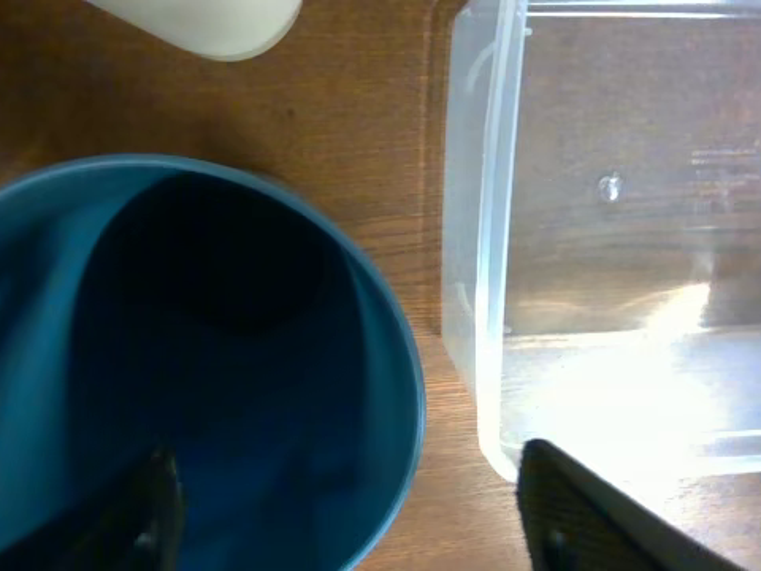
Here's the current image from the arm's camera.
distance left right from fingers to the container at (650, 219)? 0.154 metres to the right.
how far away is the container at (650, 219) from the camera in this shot ~0.266 metres.
